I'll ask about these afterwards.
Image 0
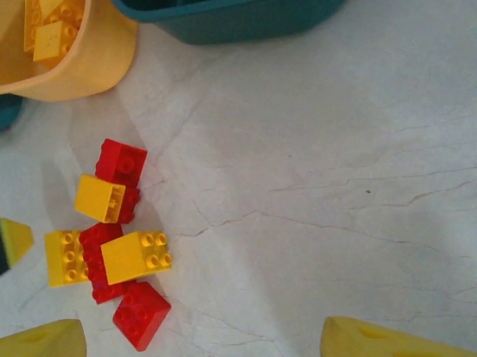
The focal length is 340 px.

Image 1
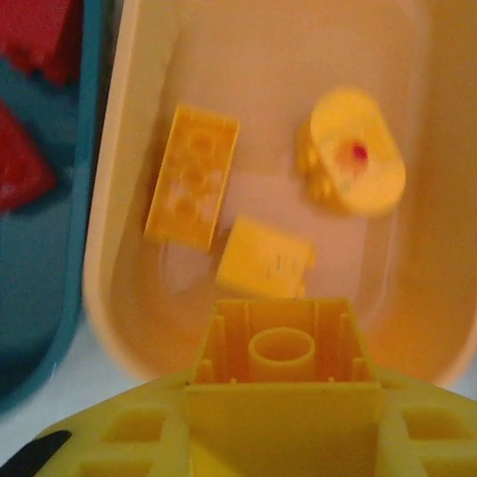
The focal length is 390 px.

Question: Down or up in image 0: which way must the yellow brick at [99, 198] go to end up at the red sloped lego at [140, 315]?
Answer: down

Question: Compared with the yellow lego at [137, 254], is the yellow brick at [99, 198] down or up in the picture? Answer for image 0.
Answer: up

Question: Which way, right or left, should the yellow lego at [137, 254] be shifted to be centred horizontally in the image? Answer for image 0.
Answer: right

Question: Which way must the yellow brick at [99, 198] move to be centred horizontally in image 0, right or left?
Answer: right

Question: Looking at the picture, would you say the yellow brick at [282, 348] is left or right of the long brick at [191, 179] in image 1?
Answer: right

